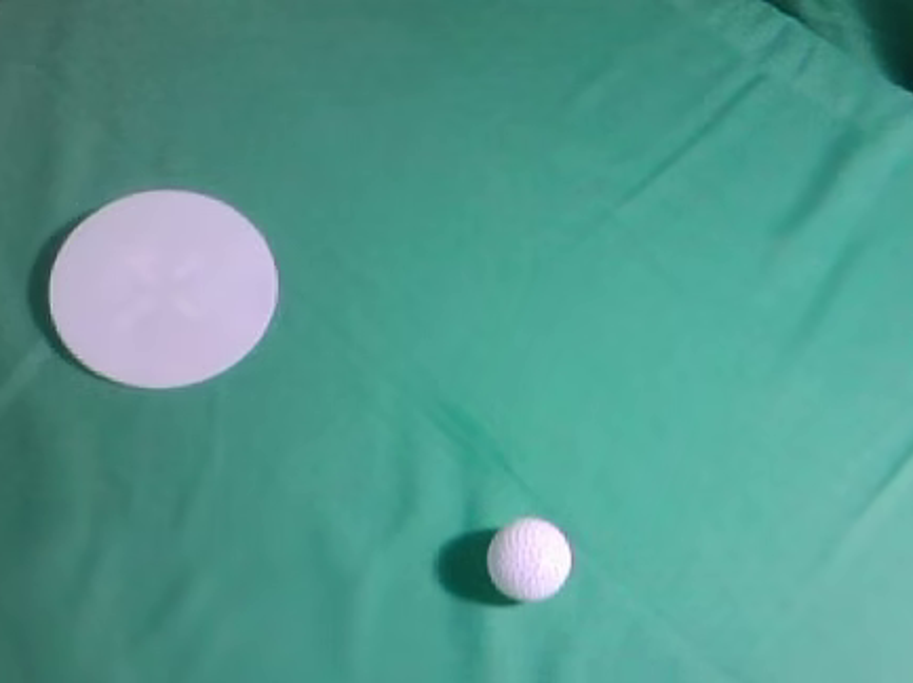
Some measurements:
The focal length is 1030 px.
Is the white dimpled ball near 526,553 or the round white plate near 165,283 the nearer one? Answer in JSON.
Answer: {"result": "white dimpled ball"}
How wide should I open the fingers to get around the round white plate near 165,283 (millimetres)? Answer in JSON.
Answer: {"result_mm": 125}
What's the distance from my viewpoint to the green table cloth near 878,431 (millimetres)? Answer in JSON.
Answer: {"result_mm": 556}
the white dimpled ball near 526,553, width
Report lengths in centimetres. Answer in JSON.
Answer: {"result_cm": 3.9}
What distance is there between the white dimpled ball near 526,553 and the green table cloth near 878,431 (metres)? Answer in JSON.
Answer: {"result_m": 0.207}
